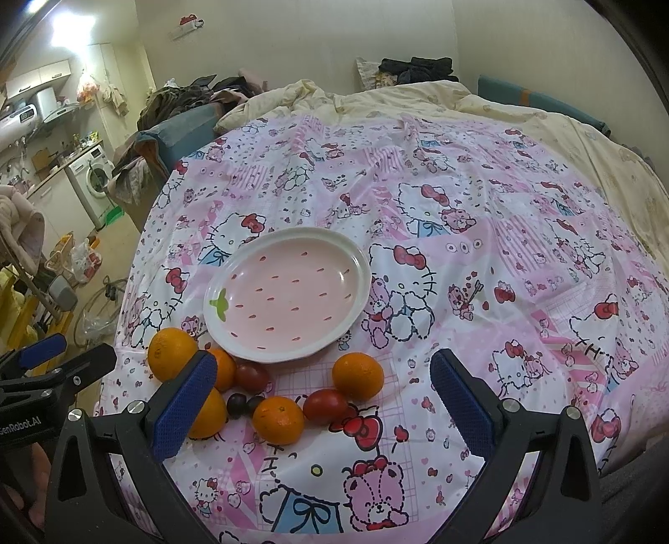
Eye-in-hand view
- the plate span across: 194 mm
